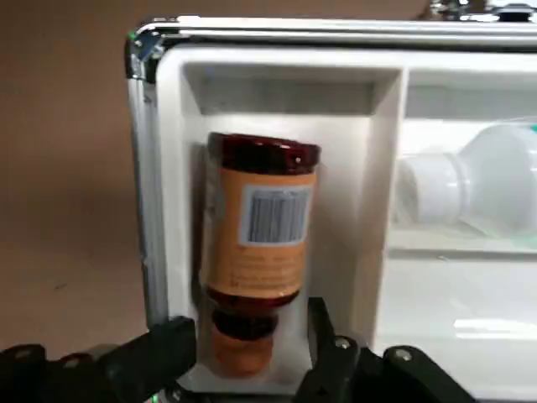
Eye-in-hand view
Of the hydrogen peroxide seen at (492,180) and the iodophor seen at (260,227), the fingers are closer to the iodophor.
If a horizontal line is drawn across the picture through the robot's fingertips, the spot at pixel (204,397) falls below it.
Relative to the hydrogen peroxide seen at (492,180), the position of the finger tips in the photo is lower.
